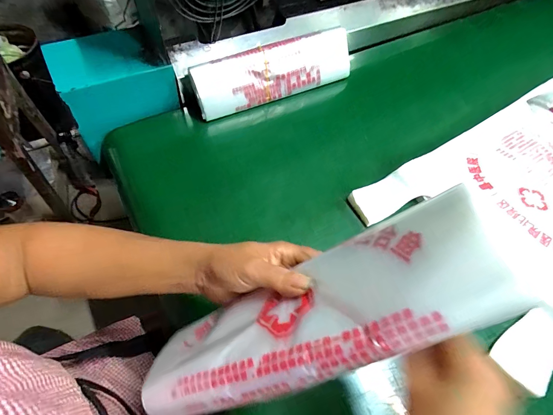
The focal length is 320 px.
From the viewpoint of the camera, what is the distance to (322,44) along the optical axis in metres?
0.589

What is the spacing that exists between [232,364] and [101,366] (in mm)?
288

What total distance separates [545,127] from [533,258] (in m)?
0.282

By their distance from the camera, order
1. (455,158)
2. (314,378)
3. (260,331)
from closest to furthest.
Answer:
(314,378) → (260,331) → (455,158)

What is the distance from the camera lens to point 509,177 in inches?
19.32

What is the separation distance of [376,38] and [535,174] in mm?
405

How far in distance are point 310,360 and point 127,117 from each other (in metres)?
0.492

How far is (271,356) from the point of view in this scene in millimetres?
229

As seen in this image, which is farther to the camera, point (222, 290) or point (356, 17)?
point (356, 17)

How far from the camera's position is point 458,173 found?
19.59 inches

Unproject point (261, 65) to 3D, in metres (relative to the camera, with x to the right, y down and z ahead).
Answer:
(-0.026, -0.245, 0.551)

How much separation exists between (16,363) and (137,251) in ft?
0.392

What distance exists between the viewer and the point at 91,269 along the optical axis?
11.93 inches

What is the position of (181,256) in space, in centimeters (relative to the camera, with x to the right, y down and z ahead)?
(-9.0, 4.7, 30.6)

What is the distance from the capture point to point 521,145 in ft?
1.741

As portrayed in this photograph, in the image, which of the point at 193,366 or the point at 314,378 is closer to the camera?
the point at 314,378

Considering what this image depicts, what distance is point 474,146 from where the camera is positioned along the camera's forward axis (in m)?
0.530

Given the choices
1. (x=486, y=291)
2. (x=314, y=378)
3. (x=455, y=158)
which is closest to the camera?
(x=486, y=291)

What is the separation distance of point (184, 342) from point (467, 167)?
1.571ft

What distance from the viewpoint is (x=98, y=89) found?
0.480 m

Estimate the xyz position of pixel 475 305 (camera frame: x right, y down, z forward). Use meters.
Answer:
(0.112, 0.055, 0.180)

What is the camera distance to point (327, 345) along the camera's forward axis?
20.9 cm

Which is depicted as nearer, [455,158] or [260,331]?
[260,331]
